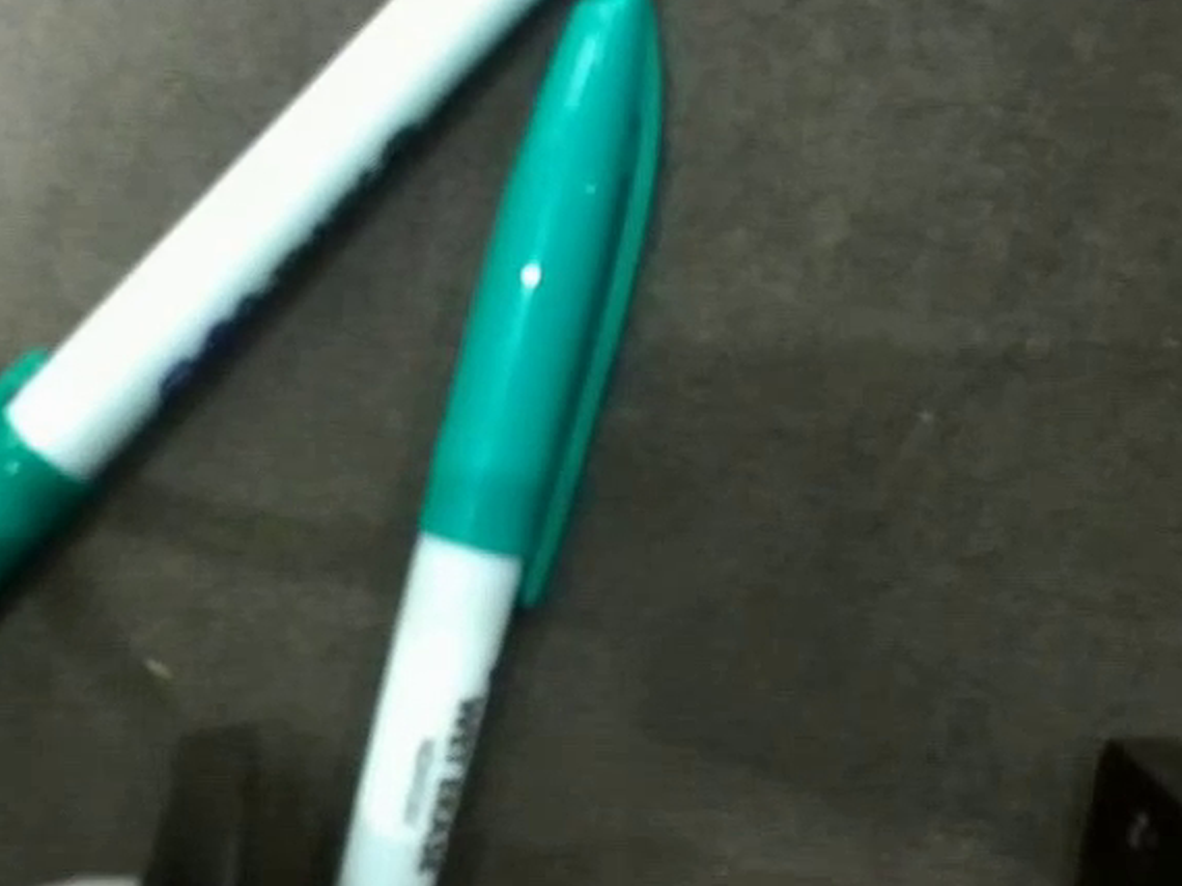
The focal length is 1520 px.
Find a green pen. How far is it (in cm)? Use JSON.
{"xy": [556, 281], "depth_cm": 14.0}
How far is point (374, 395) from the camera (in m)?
0.150
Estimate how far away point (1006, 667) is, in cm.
15.5
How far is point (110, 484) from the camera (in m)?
0.152
